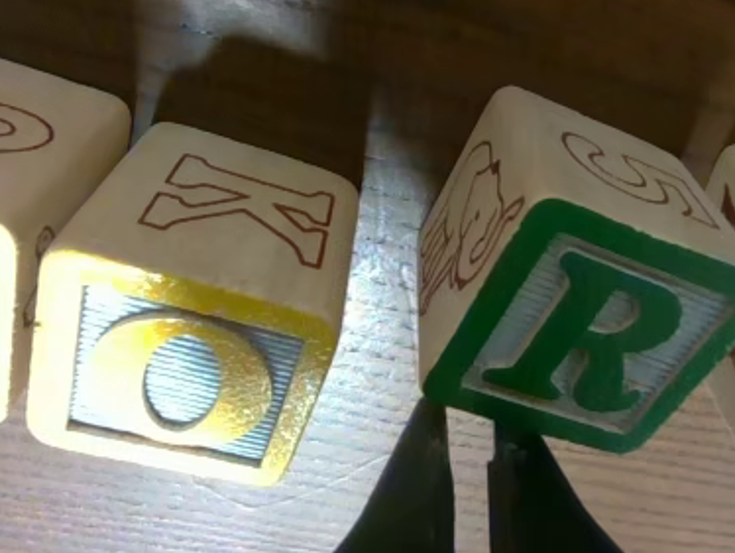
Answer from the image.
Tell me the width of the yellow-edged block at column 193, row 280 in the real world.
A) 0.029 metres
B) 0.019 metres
A)
